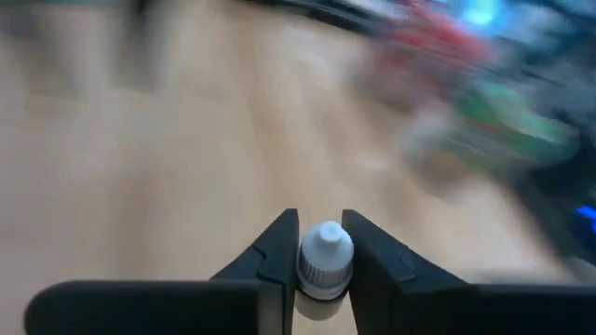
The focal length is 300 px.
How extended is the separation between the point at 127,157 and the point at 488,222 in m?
0.405

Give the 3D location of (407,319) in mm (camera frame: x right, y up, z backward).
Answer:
(21, -28, -55)

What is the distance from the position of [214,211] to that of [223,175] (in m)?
0.035

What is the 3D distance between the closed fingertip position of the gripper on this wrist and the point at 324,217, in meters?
0.167

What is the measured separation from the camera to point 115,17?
1.008 feet

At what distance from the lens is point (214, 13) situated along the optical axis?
38.5 centimetres

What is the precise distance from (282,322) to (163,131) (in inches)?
8.88

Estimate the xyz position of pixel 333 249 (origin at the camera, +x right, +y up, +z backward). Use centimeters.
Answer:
(1.0, -2.1, -8.0)

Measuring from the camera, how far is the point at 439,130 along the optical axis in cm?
37.6

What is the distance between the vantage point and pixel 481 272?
0.320 metres

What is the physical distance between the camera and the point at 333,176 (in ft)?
1.012

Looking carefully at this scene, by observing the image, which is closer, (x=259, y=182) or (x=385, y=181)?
(x=259, y=182)

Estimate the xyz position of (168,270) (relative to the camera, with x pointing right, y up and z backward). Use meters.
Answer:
(-0.083, -0.065, -0.196)

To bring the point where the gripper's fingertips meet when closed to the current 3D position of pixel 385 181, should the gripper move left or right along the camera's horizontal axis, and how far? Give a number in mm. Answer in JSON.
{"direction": "right", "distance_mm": 89}

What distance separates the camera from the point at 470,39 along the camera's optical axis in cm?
36.9

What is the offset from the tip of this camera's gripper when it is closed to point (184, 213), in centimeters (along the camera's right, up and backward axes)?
(-9.2, -1.3, -11.3)

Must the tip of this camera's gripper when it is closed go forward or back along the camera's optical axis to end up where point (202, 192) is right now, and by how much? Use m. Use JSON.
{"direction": "forward", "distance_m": 0.128}

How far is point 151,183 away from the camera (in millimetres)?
224

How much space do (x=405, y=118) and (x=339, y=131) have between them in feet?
0.444

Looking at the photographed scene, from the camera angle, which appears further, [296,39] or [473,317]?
[296,39]

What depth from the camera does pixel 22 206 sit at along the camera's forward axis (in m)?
0.182

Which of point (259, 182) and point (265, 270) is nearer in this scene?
point (265, 270)

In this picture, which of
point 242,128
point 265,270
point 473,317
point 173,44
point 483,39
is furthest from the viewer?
point 483,39

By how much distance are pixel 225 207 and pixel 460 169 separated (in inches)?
11.00

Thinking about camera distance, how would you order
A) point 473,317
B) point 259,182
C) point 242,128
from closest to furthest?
point 473,317 < point 259,182 < point 242,128

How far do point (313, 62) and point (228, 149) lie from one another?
0.211m

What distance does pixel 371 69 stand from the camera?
45.2 cm
